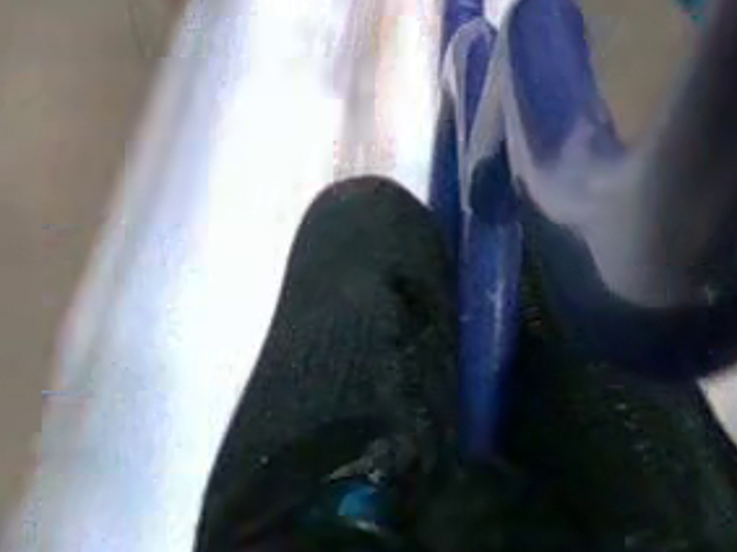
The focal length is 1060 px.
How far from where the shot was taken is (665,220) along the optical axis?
2.82 inches

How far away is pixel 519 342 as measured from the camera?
0.246 feet

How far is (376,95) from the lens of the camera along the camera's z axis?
127 mm

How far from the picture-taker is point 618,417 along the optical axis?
71 mm

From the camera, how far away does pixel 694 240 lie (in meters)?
0.07

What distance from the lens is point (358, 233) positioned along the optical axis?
0.249 feet

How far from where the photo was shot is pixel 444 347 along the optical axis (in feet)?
0.23

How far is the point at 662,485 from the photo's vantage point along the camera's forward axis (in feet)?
0.23

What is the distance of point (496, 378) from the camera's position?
74 mm
